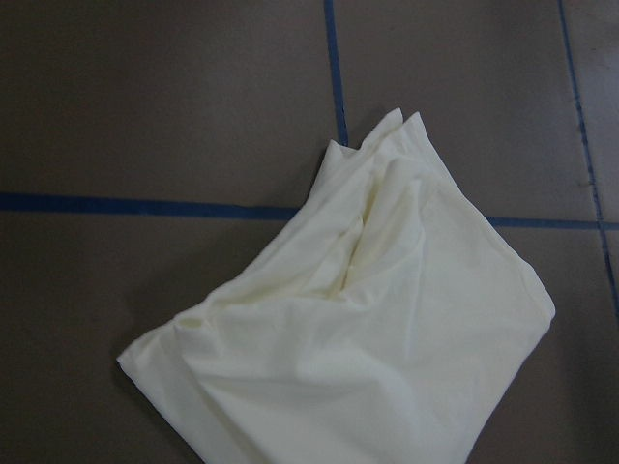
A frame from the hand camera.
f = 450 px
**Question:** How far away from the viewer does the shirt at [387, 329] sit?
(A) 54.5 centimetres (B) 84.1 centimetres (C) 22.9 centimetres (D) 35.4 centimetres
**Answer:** (D)

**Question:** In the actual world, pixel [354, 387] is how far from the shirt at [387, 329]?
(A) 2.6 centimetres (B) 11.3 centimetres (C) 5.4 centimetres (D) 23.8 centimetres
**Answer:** (C)

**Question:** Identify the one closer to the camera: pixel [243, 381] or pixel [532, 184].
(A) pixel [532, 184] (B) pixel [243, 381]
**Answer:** (B)

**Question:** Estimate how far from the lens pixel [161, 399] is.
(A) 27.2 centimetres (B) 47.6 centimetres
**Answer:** (A)

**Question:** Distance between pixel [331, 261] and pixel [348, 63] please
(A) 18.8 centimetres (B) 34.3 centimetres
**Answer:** (A)

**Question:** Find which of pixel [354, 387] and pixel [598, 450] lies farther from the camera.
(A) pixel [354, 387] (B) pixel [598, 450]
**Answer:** (B)

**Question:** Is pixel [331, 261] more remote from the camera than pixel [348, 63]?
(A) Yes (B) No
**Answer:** (B)

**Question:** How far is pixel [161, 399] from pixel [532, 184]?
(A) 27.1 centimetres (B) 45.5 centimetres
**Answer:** (B)

